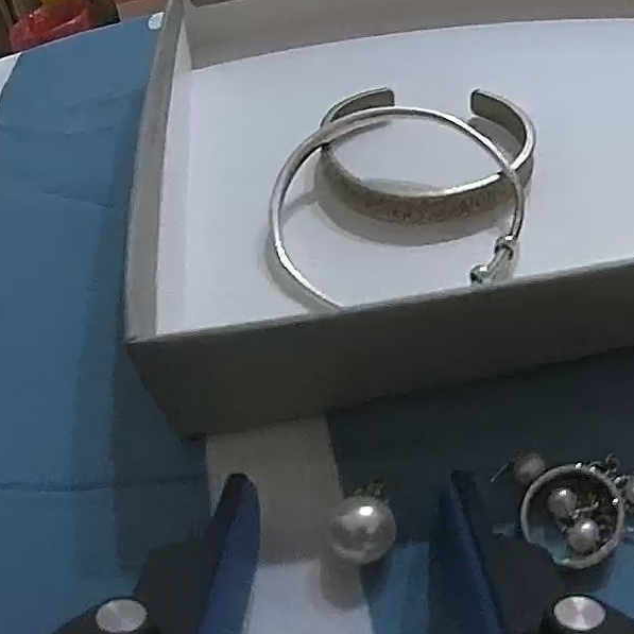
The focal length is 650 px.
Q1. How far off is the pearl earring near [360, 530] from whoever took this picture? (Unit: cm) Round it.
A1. 12 centimeters.

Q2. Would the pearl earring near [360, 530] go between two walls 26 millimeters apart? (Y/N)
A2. Y.

